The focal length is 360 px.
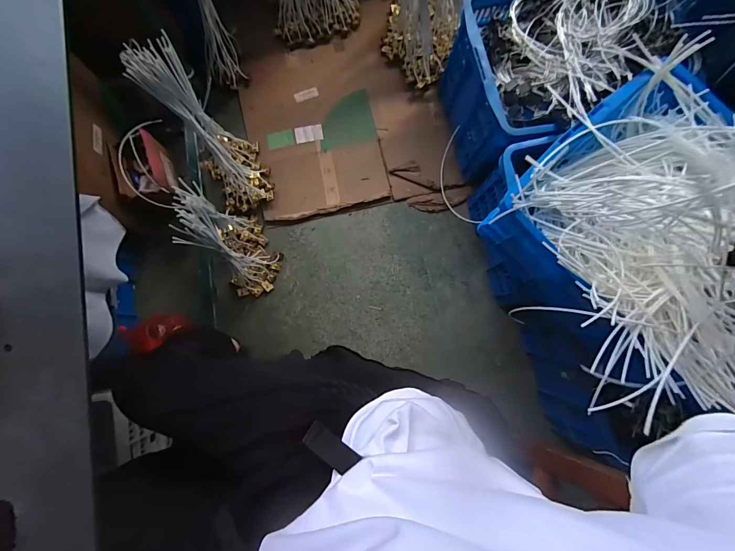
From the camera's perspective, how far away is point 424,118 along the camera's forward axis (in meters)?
1.383

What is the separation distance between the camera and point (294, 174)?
1.341 meters

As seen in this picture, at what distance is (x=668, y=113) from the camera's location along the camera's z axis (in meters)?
0.721

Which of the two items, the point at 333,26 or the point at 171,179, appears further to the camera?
the point at 333,26

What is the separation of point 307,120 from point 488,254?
846mm

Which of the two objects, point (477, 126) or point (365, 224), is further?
point (365, 224)

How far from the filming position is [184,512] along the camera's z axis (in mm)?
475

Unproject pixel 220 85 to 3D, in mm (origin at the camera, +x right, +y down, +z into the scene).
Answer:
(-567, -735, 1393)

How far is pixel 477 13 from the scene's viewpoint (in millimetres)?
1055

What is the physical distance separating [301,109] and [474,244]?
2.765 feet

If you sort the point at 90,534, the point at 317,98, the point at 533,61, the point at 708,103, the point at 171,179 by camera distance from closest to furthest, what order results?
the point at 90,534
the point at 708,103
the point at 533,61
the point at 171,179
the point at 317,98

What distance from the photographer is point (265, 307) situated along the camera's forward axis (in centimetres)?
122.7

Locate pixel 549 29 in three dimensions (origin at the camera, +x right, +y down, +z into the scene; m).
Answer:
(0.511, -0.692, 1.014)

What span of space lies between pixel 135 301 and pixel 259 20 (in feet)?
3.912

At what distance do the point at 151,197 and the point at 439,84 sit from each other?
1081mm

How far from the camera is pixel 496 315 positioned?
49.53 inches

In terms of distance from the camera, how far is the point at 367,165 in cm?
133.6

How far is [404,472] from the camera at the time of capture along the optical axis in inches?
11.60

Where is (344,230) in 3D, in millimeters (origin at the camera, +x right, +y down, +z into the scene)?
(-83, -162, 1309)

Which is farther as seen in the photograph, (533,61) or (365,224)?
(365,224)

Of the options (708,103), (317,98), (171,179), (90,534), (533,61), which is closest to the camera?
(90,534)

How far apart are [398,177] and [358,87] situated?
417 millimetres

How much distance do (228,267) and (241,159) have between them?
1.309 feet
